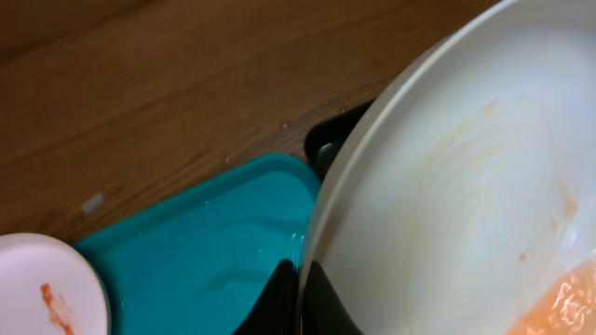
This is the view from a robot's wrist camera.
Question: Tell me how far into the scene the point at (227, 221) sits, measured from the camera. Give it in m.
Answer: Somewhere near 0.316 m.

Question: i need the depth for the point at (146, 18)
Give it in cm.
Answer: 40.9 cm from the camera.

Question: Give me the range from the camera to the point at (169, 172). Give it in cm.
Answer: The camera is 33.9 cm from the point at (169, 172).

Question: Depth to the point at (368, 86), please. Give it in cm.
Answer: It's roughly 35.7 cm from the lens.

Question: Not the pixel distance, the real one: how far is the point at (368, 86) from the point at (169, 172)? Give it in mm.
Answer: Around 250 mm, point to point.

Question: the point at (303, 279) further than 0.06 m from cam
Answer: Yes.

